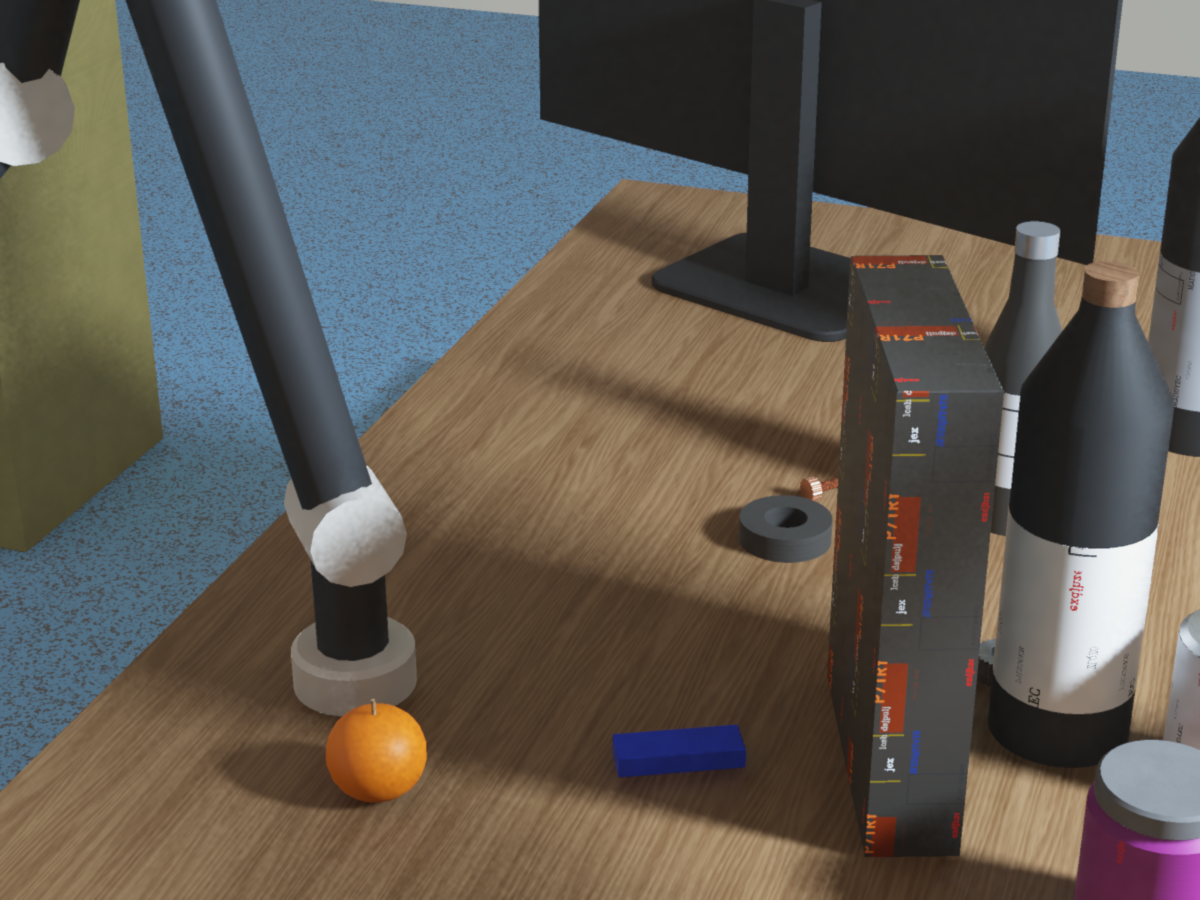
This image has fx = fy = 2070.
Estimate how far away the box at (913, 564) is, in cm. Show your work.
Physical span ≈ 35.1 cm
Edges: (897, 856), (931, 255)
Apparent span = √((931 - 897)² + (856 - 255)²) = 602 px
Distance = focal length · physical span / apparent span = 2070 · 35.1 / 602 = 120.7 cm
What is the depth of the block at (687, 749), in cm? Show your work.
Physical span ≈ 8.1 cm
Edges: (613, 756), (744, 745)
Apparent span = √((744 - 613)² + (756 - 745)²) = 131 px
Distance = focal length · physical span / apparent span = 2070 · 8.1 / 131 = 128.0 cm
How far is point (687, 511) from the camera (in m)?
1.570
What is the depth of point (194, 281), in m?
4.351
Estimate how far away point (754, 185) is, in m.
1.901
